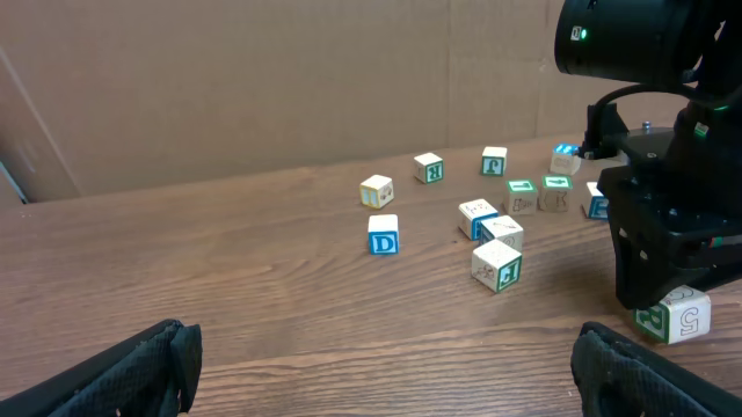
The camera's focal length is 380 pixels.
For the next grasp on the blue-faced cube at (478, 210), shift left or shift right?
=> Right
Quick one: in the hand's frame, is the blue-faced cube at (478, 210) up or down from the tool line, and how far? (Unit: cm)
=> 10.2 cm down
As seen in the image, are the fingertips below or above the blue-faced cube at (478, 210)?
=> Below
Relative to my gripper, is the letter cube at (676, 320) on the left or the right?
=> Right
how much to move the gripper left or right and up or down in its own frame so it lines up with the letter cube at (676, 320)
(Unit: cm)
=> 20.0 cm to the right / 10.1 cm down
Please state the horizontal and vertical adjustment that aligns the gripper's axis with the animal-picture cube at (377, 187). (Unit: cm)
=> 0.6 cm to the right / 10.7 cm down
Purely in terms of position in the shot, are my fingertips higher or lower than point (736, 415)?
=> Higher
